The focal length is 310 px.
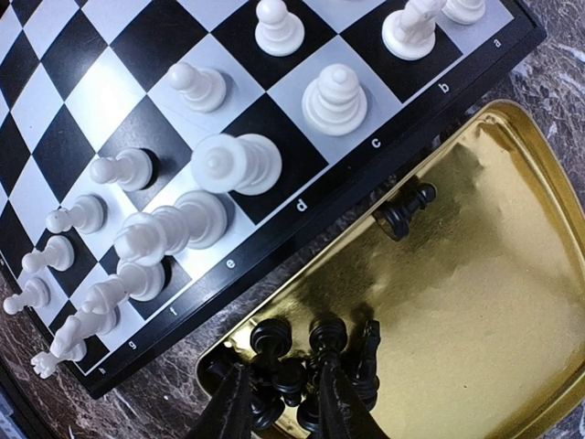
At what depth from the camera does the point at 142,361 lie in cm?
12.1

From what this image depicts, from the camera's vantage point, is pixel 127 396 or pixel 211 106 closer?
pixel 211 106

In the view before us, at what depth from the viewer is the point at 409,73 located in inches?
3.53

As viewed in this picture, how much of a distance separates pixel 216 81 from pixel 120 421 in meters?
0.20

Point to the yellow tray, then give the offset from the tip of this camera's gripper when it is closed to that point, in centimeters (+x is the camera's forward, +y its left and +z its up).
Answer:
(475, 256), offset (1.7, -7.8, 3.7)

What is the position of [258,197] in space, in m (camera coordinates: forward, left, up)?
(0.102, 0.008, 0.008)

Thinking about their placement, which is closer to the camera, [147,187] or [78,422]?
[147,187]

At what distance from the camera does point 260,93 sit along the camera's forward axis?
0.10 m

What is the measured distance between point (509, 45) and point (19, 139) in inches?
8.48

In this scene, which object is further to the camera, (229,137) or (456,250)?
(456,250)

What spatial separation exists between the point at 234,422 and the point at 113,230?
0.277 ft

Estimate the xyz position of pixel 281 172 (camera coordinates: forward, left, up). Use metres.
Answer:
(0.095, 0.001, 0.015)

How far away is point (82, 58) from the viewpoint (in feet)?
0.33

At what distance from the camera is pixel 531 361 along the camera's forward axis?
0.375ft

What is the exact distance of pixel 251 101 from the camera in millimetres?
97

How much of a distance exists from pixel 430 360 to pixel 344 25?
0.456 ft

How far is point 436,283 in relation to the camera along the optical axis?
0.12 meters

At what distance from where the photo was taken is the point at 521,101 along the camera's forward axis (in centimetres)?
10.0
